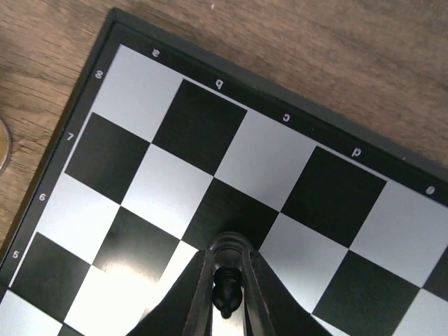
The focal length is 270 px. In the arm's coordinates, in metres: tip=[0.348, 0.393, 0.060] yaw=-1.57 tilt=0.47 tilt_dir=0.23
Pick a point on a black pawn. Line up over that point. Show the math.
Black pawn: pixel (227, 294)
Spot straight below the gripper: (227, 266)
Offset right in the picture ≈ 0.003 m
Offset up in the picture ≈ -0.003 m
Picture right, in the arm's axes = (cos(yaw), sin(yaw)) = (cos(-1.57), sin(-1.57)) = (0.001, -1.000)
Picture up, in the arm's axes = (-sin(yaw), cos(yaw)) = (1.000, 0.001)
Move = offset right · picture right + offset up · picture up = 0.003 · (0.001, -1.000) + (-0.003) · (1.000, 0.001) = (-0.003, -0.003) m
Goal = tip + move = (0.348, 0.393) + (-0.003, -0.003) = (0.345, 0.390) m
Distance to move = √((-0.003)² + (-0.003)²) = 0.004 m
Lined up before moving (within 0.02 m)? 0.004 < 0.02, so yes
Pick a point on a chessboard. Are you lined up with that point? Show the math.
Chessboard: pixel (176, 150)
Spot straight below the gripper: (227, 266)
Offset right in the picture ≈ -0.024 m
Offset up in the picture ≈ 0.042 m
Picture right, in the arm's axes = (cos(yaw), sin(yaw)) = (cos(-1.57), sin(-1.57)) = (0.001, -1.000)
Picture up, in the arm's axes = (-sin(yaw), cos(yaw)) = (1.000, 0.001)
Move = offset right · picture right + offset up · picture up = -0.024 · (0.001, -1.000) + 0.042 · (1.000, 0.001) = (0.042, 0.024) m
Goal = tip + move = (0.348, 0.393) + (0.042, 0.024) = (0.390, 0.417) m
Distance to move = √(0.042² + 0.024²) = 0.048 m
Lined up (within 0.02 m)? 0.048 ≥ 0.02, so no
